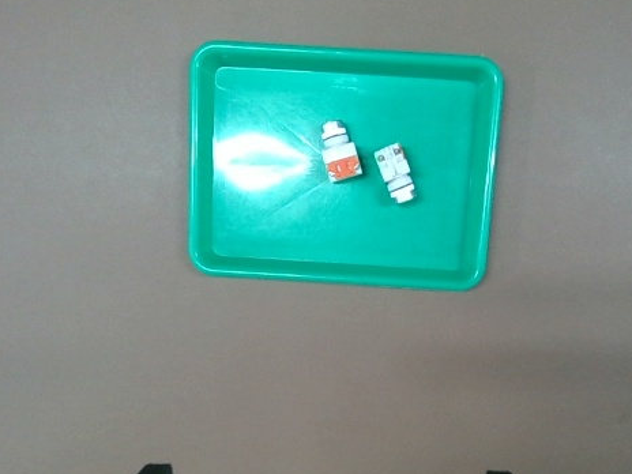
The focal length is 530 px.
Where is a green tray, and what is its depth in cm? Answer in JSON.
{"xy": [269, 217], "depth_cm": 61.6}
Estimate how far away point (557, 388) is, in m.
0.651
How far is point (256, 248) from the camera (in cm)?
62.3
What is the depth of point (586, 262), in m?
0.623
